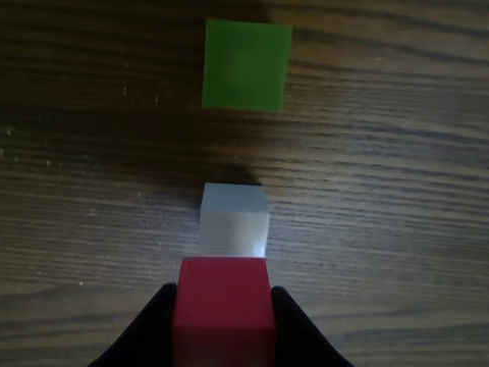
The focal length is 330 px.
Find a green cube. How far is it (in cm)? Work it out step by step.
Location: (248, 64)
Opposite edges: (243, 109), (249, 22)
Size in the image = sqrt((249 - 243)**2 + (109 - 22)**2) = 87 px
Real size ~ 2.5 cm
Depth = focal length * real size / size in the image = 330 * 2.5 / 87 = 9.5 cm
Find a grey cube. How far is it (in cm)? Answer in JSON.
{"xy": [234, 218], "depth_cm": 12.2}
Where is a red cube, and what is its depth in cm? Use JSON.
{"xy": [225, 291], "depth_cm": 8.6}
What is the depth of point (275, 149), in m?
0.138
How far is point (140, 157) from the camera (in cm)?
14.1
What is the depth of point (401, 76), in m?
0.126
